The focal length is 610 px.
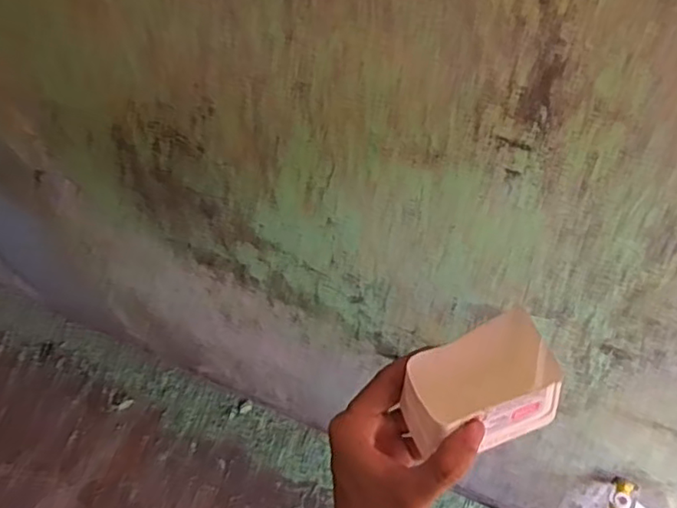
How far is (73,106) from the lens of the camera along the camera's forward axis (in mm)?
865

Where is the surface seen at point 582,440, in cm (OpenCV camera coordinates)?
(39.1, 30.0, 95.1)

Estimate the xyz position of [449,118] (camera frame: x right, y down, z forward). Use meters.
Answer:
(0.107, -0.129, 0.575)

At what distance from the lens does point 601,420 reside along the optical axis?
0.87 m

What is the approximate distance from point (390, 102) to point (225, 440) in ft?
3.97

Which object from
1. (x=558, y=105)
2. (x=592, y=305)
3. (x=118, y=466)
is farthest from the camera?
(x=118, y=466)

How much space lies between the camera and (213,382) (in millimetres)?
1634

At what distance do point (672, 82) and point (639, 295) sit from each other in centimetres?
27.1

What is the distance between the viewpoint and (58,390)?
1673 millimetres

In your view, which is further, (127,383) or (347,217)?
(127,383)

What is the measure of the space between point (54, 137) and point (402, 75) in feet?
2.02

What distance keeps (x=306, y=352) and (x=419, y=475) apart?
85.3 cm

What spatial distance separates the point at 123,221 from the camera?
3.640 ft

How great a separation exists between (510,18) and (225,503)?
135.1 centimetres

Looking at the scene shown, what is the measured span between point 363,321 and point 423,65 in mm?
521

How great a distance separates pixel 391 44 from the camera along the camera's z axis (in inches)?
21.27

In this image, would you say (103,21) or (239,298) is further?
(239,298)

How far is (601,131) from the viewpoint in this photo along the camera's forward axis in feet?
1.65

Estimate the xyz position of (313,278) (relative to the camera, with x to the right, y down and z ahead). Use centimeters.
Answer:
(-3.7, 3.8, 95.6)

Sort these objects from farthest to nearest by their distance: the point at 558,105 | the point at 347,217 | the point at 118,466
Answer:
the point at 118,466, the point at 347,217, the point at 558,105

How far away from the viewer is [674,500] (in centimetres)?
96.6

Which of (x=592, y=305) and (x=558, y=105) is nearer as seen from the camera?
(x=558, y=105)

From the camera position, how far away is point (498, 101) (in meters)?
0.53
